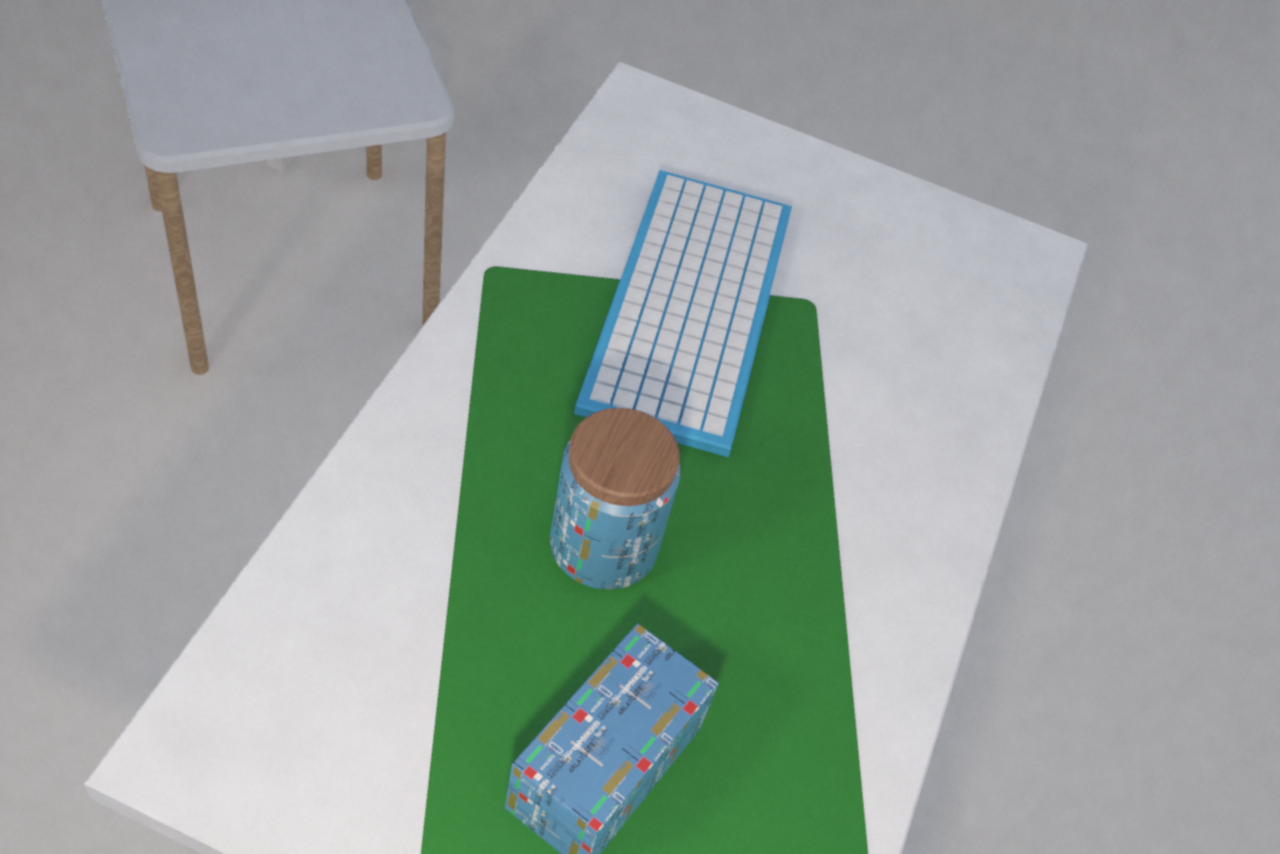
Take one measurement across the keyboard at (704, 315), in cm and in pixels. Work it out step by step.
Real size ≈ 13.0 cm
Opposite edges: (616, 291), (760, 331)
Size in pixels = √((760 − 616)² + (331 − 291)²) = 149 px
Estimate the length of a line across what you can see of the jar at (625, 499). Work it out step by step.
Real size ≈ 7.9 cm
Opposite edges: (558, 489), (671, 507)
Size in pixels = √((671 − 558)² + (507 − 489)²) = 114 px
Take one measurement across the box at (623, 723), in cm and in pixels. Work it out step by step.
Real size ≈ 14.7 cm
Opposite edges: (536, 833), (679, 654)
Size in pixels = √((679 − 536)² + (833 − 654)²) = 229 px
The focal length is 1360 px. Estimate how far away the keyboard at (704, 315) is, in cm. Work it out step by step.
Depth = focal length × real size ÷ size in pixels = 1360 × 13.0 ÷ 149 = 118.7 cm
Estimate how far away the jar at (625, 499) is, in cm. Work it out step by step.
Depth = focal length × real size ÷ size in pixels = 1360 × 7.9 ÷ 114 = 94.2 cm
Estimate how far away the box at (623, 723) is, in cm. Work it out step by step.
Depth = focal length × real size ÷ size in pixels = 1360 × 14.7 ÷ 229 = 87.3 cm
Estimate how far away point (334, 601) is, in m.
0.977
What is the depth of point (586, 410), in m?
1.100
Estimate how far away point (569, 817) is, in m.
0.840
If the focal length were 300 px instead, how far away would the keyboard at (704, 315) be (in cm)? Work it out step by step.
Depth = focal length × real size ÷ size in pixels = 300 × 13.0 ÷ 149 = 26.2 cm
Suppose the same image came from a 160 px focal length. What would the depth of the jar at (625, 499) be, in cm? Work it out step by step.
Depth = focal length × real size ÷ size in pixels = 160 × 7.9 ÷ 114 = 11.1 cm
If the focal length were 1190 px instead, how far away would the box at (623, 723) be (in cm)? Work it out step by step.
Depth = focal length × real size ÷ size in pixels = 1190 × 14.7 ÷ 229 = 76.4 cm
